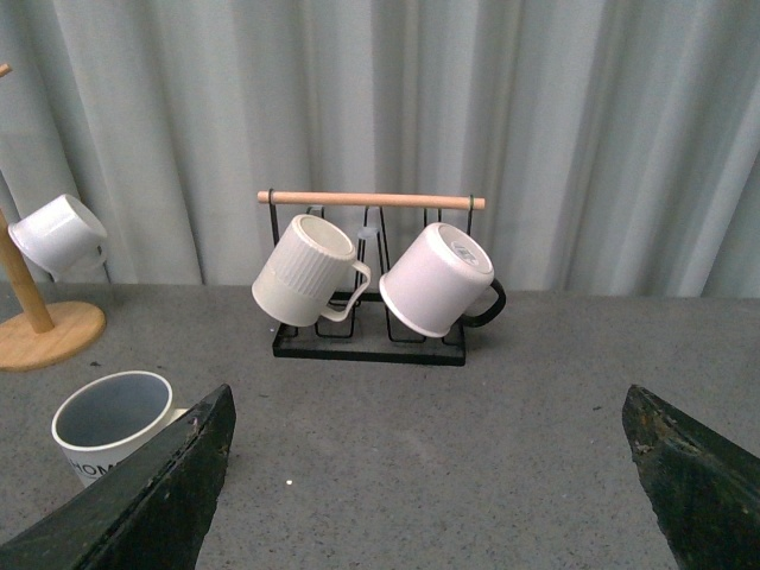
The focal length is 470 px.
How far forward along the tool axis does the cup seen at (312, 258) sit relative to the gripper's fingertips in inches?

13.5 inches forward.

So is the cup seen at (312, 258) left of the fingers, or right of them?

Left, judging by the image.

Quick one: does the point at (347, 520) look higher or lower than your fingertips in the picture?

In the picture, the point at (347, 520) appears lower than the fingertips.

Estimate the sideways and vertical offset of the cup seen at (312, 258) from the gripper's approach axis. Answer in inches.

Shift 3.0 inches left and 5.3 inches down.

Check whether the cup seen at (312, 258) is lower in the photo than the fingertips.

No.

